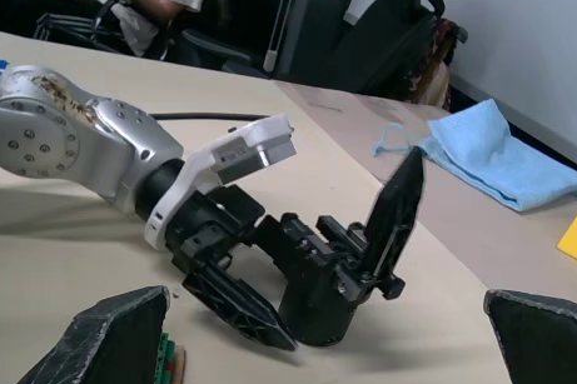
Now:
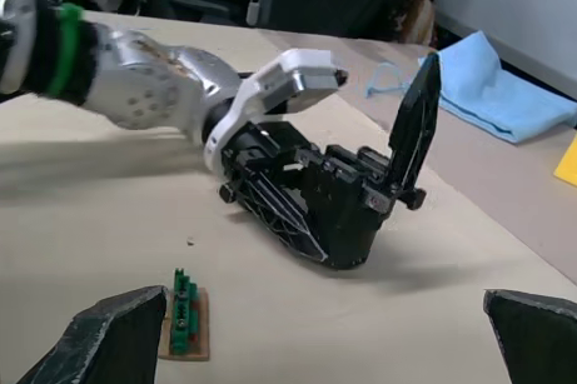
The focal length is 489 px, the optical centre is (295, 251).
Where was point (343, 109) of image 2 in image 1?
[351, 165]
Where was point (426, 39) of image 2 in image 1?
[439, 101]
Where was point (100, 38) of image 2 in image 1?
moved
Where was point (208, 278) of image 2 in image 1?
[188, 336]
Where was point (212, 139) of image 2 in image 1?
moved
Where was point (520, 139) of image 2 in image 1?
[525, 208]
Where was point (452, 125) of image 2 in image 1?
[458, 189]
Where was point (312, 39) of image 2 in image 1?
[326, 94]
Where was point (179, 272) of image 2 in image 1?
hidden
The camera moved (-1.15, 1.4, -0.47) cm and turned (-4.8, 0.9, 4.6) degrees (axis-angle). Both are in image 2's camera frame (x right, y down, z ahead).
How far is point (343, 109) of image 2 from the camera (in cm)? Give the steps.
Same point in image 1: (351, 165)
Lens distortion: small
With the camera's turn undone = (351, 165) rotated by (4.8, -0.9, -4.6) degrees = (335, 118)
Shift in y = 118 - 109 = 9 px, too small to triangulate
Estimated depth ~ 57.2 cm
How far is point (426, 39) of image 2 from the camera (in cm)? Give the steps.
Same point in image 1: (439, 101)
Lens distortion: small
With the camera's turn undone = (439, 101) rotated by (4.8, -0.9, -4.6) degrees = (421, 44)
Shift in x = 421 - 426 = -5 px, too small to triangulate
Estimated depth ~ 100.3 cm
